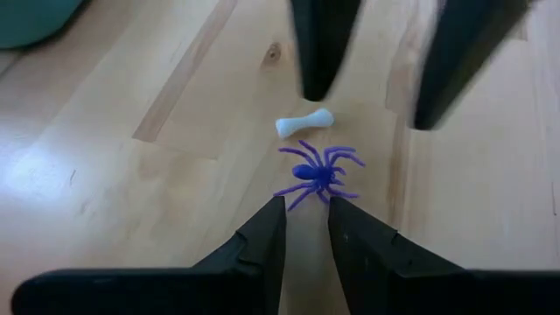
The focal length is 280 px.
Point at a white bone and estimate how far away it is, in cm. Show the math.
Position in the image: (304, 123)
Edge pixels: (277, 129), (333, 115)
Apparent size = sqrt((333 - 277)**2 + (129 - 115)**2) = 58 px
Real size ~ 2.6 cm
Distance = focal length * real size / apparent size = 280 * 2.6 / 58 = 12.6 cm
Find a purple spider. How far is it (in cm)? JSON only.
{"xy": [317, 173], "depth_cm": 11.2}
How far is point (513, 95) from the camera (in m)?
0.13
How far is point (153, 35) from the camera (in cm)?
15.6
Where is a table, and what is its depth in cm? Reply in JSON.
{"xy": [131, 210], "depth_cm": 11.1}
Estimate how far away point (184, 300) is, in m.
0.04
